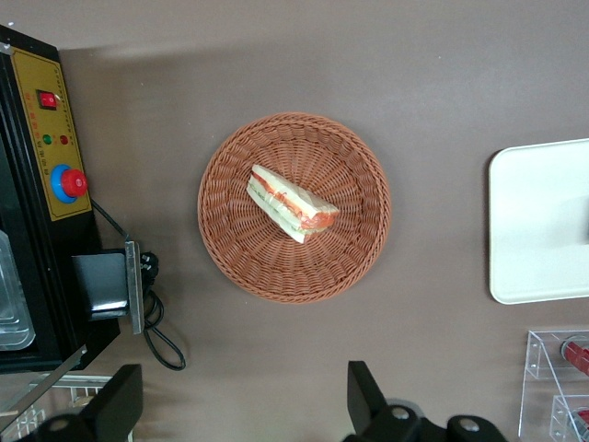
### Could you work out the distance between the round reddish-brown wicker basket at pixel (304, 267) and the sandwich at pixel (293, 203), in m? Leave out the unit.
0.152

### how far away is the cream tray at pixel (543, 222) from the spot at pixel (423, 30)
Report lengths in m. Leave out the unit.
0.364

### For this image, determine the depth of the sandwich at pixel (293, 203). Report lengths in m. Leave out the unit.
0.486

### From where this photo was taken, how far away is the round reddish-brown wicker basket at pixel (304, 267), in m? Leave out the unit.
0.600

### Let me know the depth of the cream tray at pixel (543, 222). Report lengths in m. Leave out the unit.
0.585

